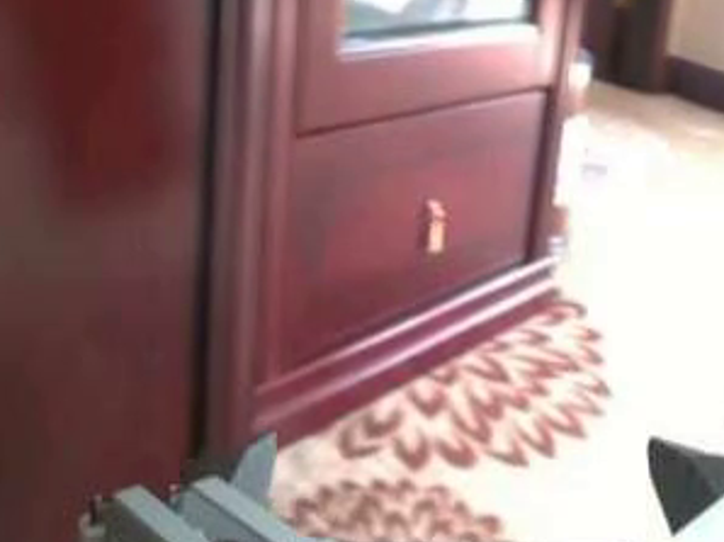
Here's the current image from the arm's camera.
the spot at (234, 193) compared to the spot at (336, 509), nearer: the spot at (234, 193)
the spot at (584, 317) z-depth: 126.0 cm
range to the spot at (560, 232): 145.5 cm
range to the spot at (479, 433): 99.8 cm
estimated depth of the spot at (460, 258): 114.0 cm
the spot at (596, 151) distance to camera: 195.6 cm
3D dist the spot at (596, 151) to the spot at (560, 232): 57.5 cm
